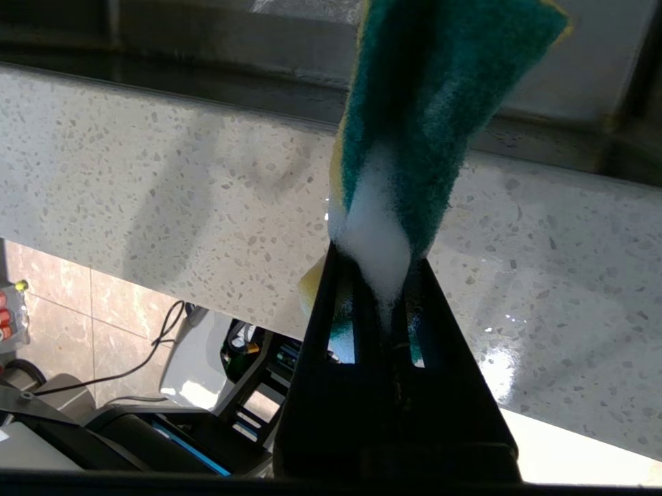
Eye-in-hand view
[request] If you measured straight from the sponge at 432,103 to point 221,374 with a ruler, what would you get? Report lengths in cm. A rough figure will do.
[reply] About 108 cm.
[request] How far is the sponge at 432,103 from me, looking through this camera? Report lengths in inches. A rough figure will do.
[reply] About 4 in.
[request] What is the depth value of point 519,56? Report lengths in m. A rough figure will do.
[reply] About 0.09 m.
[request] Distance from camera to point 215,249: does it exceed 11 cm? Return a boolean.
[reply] True
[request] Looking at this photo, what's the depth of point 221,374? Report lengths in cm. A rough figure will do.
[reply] About 107 cm.
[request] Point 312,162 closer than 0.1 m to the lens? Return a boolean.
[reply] False
